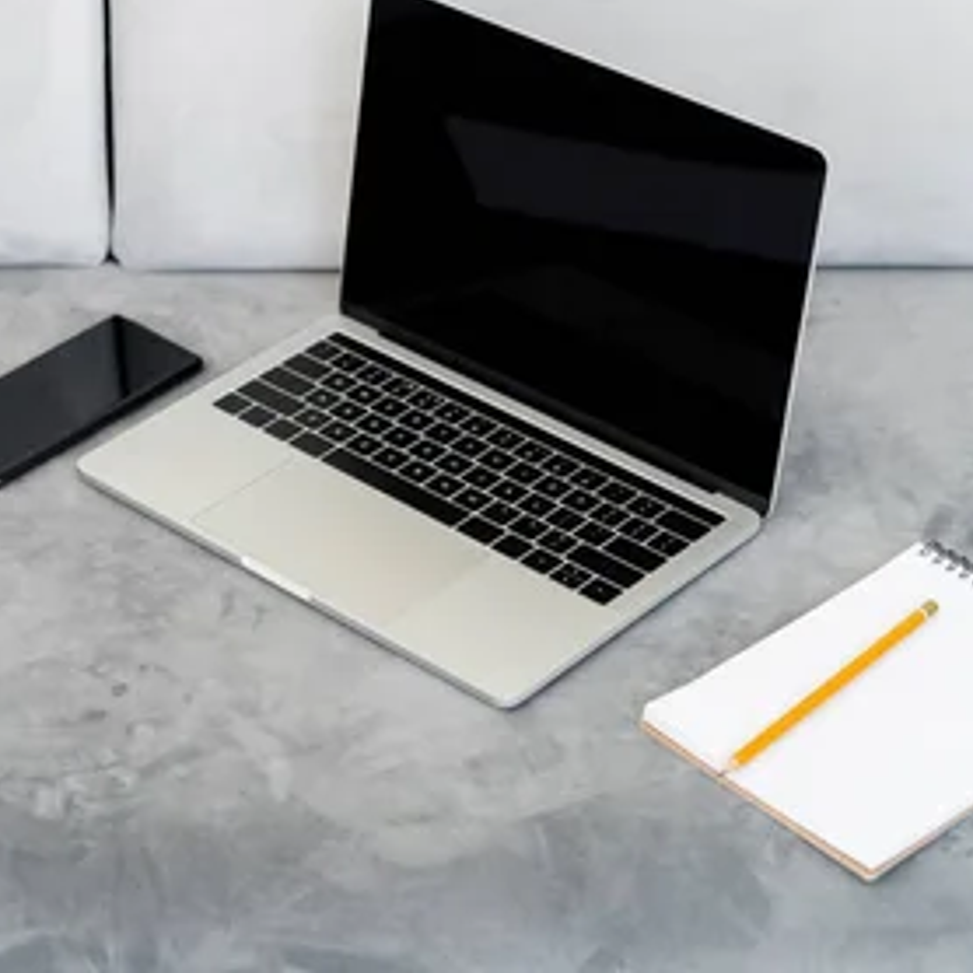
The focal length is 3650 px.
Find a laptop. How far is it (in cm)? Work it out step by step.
Pixel: (509, 365)
Endpoints: (313, 603), (719, 113)
Size in pixels = sqrt((719 - 313)**2 + (603 - 113)**2) = 636 px
True size ~ 33.3 cm
Distance from the camera = focal length * true size / size in pixels = 3650 * 33.3 / 636 = 191.1 cm
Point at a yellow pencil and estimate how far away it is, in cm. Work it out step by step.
Pixel: (831, 684)
Endpoints: (729, 768), (936, 603)
Size in pixels = sqrt((936 - 729)**2 + (768 - 603)**2) = 265 px
True size ~ 12.8 cm
Distance from the camera = focal length * true size / size in pixels = 3650 * 12.8 / 265 = 176.3 cm
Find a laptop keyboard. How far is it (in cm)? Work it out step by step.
Pixel: (470, 467)
Endpoints: (260, 376), (677, 554)
Size in pixels = sqrt((677 - 260)**2 + (554 - 376)**2) = 453 px
True size ~ 23.9 cm
Distance from the camera = focal length * true size / size in pixels = 3650 * 23.9 / 453 = 192.6 cm
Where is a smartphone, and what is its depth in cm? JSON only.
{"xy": [54, 400], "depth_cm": 198.4}
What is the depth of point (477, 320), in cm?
197.6
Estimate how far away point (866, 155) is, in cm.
206.1
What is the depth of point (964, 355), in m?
2.02
